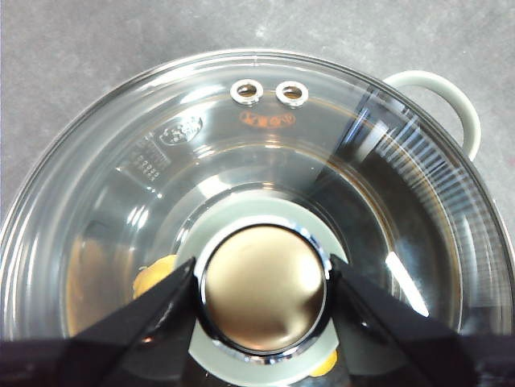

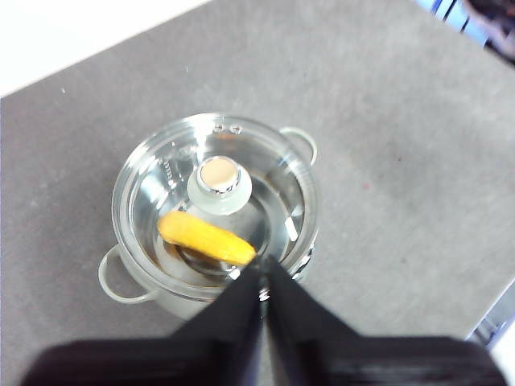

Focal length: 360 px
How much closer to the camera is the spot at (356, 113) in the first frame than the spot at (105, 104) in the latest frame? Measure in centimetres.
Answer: 46.6 cm
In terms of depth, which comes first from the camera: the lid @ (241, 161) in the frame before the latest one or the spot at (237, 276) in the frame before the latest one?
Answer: the spot at (237, 276) in the frame before the latest one
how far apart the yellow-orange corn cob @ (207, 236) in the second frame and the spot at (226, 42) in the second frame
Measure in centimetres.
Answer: 45.3 cm
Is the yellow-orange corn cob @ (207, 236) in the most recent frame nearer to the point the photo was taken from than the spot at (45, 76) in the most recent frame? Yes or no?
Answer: yes
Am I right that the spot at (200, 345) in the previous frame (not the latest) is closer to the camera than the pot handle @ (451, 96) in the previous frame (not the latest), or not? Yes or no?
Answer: yes
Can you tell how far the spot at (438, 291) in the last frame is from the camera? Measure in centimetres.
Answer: 53.9 cm
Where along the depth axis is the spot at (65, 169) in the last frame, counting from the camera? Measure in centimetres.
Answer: 58.4 cm
